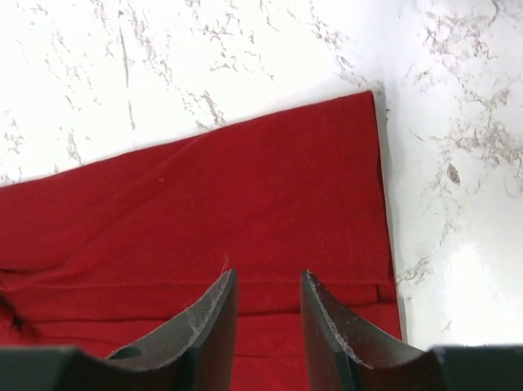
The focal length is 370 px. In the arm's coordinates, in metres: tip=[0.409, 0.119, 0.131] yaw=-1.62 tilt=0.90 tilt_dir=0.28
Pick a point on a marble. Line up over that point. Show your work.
Marble: at (80, 83)
Where the gripper would land: (331, 255)
Error right in the image ≈ -0.226 m
Error up in the image ≈ 0.147 m
Image right, in the arm's axes = (cos(yaw), sin(yaw)) = (cos(-1.62), sin(-1.62)) = (-0.049, -0.999)
Image up, in the arm's axes = (-sin(yaw), cos(yaw)) = (0.999, -0.049)
Move = error right × image right + error up × image up = -0.226 × (-0.049, -0.999) + 0.147 × (0.999, -0.049) = (0.158, 0.219) m
Target = tip + move = (0.409, 0.119) + (0.158, 0.219) = (0.567, 0.338) m
Distance to move = √(0.158² + 0.219²) = 0.270 m
Lined up already (within 0.02 m)? 0.270 ≥ 0.02, so no
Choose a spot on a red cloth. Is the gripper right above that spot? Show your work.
Red cloth: at (89, 254)
Where the gripper would land: (331, 255)
Error right in the image ≈ -0.215 m
Error up in the image ≈ -0.006 m
Image right, in the arm's axes = (cos(yaw), sin(yaw)) = (cos(-1.62), sin(-1.62)) = (-0.049, -0.999)
Image up, in the arm's axes = (-sin(yaw), cos(yaw)) = (0.999, -0.049)
Move = error right × image right + error up × image up = -0.215 × (-0.049, -0.999) + (-0.006) × (0.999, -0.049) = (0.005, 0.215) m
Target = tip + move = (0.409, 0.119) + (0.005, 0.215) = (0.414, 0.334) m
Distance to move = √(0.005² + 0.215²) = 0.215 m
Lined up (within 0.02 m)? 0.215 ≥ 0.02, so no
